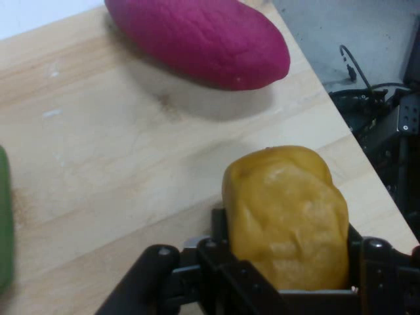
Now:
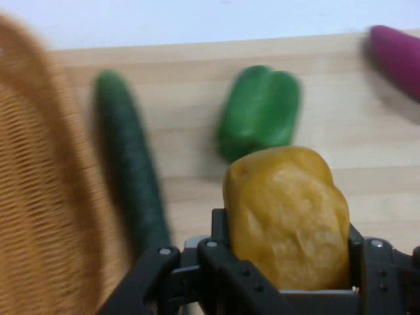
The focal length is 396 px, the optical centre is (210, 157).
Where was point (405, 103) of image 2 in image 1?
[193, 94]
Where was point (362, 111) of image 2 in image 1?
[135, 127]
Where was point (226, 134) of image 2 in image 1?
out of view
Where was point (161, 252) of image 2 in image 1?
on the gripper
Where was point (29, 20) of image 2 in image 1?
out of view
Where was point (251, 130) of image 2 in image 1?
out of view
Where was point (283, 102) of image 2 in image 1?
out of view
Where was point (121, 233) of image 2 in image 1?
out of view
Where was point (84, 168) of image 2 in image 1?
out of view
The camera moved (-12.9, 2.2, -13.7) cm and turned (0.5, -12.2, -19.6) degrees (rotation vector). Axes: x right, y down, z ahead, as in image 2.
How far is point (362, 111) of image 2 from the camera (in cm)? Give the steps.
Same point in image 1: (135, 127)
Lens distortion: small
With the camera's turn undone = (135, 127) rotated by (-0.5, 12.2, 19.6) degrees = (232, 122)
Disparity in x = 232 - 362 = -130 px
Pixels from centre = 232 - 210 = 22 px
Depth = (focal length * move right - pixels from centre * move ahead) / disparity = (396 * (-12.9) - 22 * (-13.7)) / (-130) = (-5108.4 - (-301.4)) / (-130) = -4807 / (-130) = 37.0 cm
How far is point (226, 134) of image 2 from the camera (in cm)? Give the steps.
Same point in image 1: out of view, so can't triangulate
Estimated depth ~ 30.4 cm
